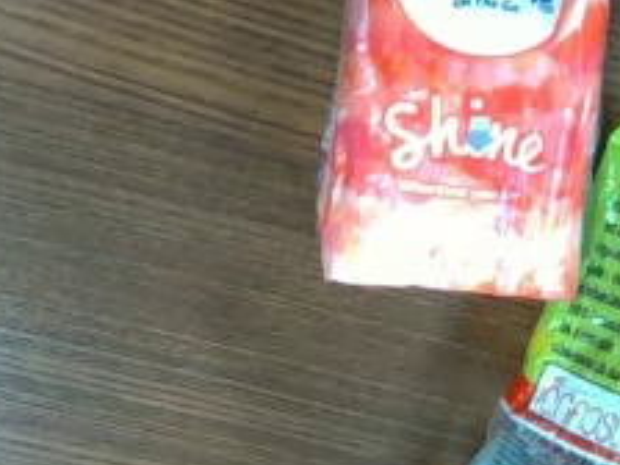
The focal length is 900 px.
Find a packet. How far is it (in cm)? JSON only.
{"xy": [477, 1], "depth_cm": 17.0}
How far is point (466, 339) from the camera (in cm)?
22.1
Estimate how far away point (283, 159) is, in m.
0.209
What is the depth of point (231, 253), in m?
0.214
